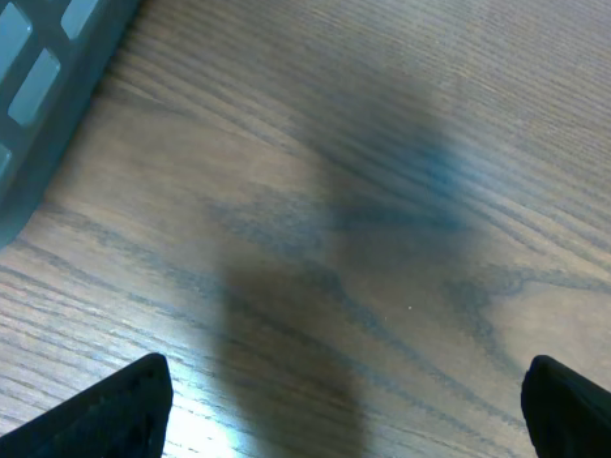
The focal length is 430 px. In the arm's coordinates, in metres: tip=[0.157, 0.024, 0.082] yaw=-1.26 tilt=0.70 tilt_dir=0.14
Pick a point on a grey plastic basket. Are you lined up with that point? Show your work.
Grey plastic basket: at (17, 46)
Where the gripper would land if lowered vertically: (309, 354)
Offset right in the picture ≈ -0.099 m
Offset up in the picture ≈ 0.096 m
Picture right, in the arm's axes = (cos(yaw), sin(yaw)) = (cos(-1.26), sin(-1.26)) = (0.306, -0.952)
Picture up, in the arm's axes = (-sin(yaw), cos(yaw)) = (0.952, 0.306)
Move = offset right * picture right + offset up * picture up = -0.099 * (0.306, -0.952) + 0.096 * (0.952, 0.306) = (0.061, 0.124) m
Target = tip + move = (0.157, 0.024) + (0.061, 0.124) = (0.218, 0.148) m
Distance to move = sqrt(0.061^2 + 0.124^2) = 0.138 m
Lined up (within 0.02 m)? 0.138 >= 0.02, so no
